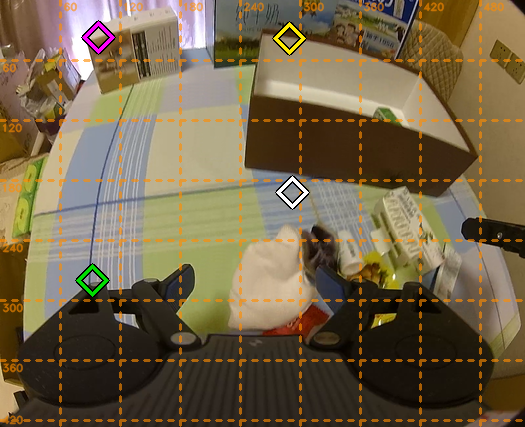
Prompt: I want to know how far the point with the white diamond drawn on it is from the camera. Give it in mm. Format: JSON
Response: {"estimate_mm": 323}

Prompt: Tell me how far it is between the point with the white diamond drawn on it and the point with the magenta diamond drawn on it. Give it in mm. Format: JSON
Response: {"estimate_mm": 455}

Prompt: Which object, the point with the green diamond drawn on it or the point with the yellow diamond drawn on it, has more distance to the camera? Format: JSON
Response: {"estimate": "point with the yellow diamond drawn on it"}

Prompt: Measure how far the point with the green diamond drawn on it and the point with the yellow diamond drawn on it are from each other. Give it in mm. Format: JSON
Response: {"estimate_mm": 489}

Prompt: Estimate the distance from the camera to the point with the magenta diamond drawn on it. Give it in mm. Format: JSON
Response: {"estimate_mm": 298}

